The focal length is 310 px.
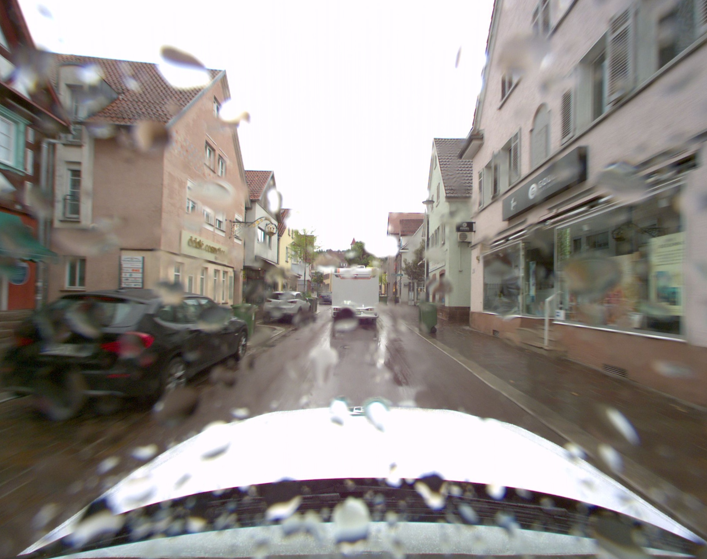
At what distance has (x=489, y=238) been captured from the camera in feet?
36.0

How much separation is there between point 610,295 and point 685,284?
2054mm

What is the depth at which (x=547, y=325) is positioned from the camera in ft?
23.1

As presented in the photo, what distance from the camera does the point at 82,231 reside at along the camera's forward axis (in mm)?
11903

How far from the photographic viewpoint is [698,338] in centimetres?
392

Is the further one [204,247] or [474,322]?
[204,247]

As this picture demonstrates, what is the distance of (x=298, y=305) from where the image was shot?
581 inches

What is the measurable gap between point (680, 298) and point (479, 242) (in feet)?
26.4

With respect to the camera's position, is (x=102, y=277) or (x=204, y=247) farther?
(x=204, y=247)

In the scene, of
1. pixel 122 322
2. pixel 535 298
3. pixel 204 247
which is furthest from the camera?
pixel 204 247

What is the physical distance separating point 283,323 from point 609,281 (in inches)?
471

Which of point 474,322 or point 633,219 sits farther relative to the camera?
point 474,322

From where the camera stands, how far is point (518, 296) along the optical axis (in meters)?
10.3

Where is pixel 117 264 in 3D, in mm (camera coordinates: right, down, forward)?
(-9038, -529, 12001)

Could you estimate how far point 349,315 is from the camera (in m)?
14.1

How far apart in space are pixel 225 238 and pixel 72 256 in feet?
24.4

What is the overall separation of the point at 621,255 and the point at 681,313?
209 cm

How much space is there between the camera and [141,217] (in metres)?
12.1

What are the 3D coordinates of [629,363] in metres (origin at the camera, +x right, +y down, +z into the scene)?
(4.45, 1.34, 4.93)

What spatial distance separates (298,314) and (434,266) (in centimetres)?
1042

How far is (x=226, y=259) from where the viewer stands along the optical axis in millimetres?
18307

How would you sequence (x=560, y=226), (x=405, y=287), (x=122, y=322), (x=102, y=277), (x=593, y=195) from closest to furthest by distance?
(x=122, y=322)
(x=593, y=195)
(x=560, y=226)
(x=102, y=277)
(x=405, y=287)

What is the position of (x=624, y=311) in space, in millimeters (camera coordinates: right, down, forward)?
(5028, 600, 5693)
